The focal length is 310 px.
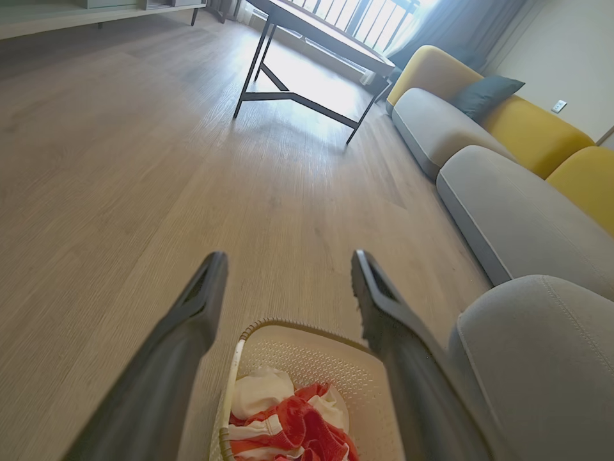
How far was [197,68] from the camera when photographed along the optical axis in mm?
1631

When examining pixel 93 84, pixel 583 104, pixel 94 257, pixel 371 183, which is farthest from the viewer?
pixel 583 104

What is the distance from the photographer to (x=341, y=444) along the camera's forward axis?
18.28 inches

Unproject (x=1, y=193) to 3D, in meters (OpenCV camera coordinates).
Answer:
(-0.637, -0.077, 0.614)

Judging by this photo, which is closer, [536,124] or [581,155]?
[581,155]

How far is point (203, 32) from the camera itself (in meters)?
2.192

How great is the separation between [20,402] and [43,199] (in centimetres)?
42.8

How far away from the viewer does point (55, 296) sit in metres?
0.527

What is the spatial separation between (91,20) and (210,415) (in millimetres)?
1339

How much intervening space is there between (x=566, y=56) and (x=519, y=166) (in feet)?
5.194

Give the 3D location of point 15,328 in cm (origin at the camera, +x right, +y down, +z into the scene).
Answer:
(-45.5, 15.4, 46.6)

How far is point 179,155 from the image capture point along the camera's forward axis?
3.232ft

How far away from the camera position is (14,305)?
48.8cm

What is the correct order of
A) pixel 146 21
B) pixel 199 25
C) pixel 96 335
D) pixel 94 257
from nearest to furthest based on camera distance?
1. pixel 96 335
2. pixel 94 257
3. pixel 146 21
4. pixel 199 25

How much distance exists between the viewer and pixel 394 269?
1.058 meters

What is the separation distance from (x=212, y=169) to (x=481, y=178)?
3.979 feet

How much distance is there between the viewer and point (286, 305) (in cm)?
74.1

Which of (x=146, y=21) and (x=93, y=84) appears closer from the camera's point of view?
(x=93, y=84)

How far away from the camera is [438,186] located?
1.767m

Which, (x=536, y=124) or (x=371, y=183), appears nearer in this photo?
(x=371, y=183)

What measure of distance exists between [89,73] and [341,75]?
2.756 m

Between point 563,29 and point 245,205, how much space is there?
3182 millimetres

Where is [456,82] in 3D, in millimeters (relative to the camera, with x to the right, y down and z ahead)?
(1280, -1270, 2650)
